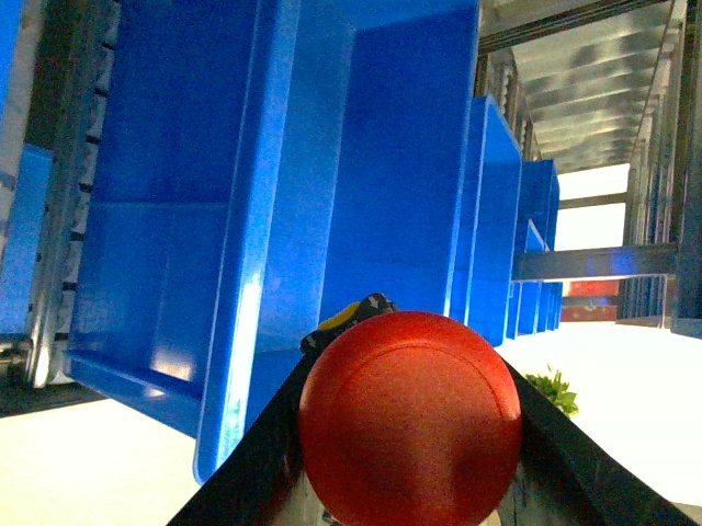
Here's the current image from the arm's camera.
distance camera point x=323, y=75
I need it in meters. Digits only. 0.516
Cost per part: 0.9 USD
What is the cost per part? The cost per part is 0.9 USD.
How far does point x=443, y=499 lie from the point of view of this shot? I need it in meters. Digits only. 0.068
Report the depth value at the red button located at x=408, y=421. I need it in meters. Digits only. 0.069
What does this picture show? It shows a round red object in front of a dark gripper, with a row of blue plastic bins on a metal rack behind it.
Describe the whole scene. The view is tilted sideways, with a shiny red round object close to the camera and dark gripper parts around it. Behind it are several open blue bins on a metal rack. A pale floor or wall and a bit of green, leafy-looking stuff can be seen off to the right.
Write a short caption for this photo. A red round object held up close beside blue storage bins.
